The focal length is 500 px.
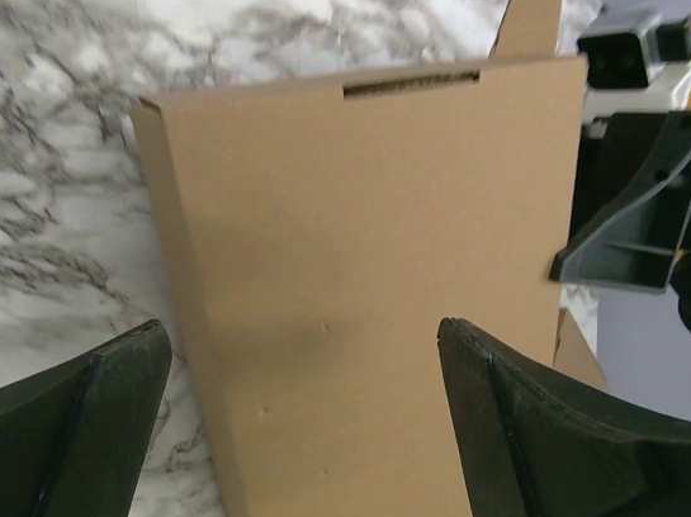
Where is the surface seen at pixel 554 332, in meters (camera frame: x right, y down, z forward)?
(0.112, 0.040, 0.269)

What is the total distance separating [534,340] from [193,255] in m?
0.186

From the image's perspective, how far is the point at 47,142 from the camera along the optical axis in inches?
8.56

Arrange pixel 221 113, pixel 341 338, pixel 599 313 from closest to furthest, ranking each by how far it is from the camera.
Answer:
pixel 221 113
pixel 341 338
pixel 599 313

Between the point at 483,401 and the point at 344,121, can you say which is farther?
the point at 344,121

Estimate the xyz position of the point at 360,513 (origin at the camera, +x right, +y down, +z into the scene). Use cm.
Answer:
(0.7, 12.4, 23.9)

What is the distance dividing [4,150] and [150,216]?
0.069 m

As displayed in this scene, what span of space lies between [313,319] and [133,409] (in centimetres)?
8.1

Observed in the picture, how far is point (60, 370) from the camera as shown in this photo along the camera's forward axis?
99 mm

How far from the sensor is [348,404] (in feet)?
0.692

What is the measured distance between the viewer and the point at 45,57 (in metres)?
0.217

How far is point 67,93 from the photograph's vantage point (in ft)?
0.734

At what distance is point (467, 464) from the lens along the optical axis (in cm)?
12.4

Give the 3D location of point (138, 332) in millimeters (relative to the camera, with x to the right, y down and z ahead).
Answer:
(-54, 19, 127)

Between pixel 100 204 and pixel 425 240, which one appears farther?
pixel 100 204

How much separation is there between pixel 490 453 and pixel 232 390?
4.10 inches

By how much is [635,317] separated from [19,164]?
0.830 meters

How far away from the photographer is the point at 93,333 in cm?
23.2

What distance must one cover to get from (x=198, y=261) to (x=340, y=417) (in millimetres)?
97

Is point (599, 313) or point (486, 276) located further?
point (599, 313)

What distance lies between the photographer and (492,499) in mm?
106

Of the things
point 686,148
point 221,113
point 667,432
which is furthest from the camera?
point 686,148

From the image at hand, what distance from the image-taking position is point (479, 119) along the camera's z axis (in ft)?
0.659
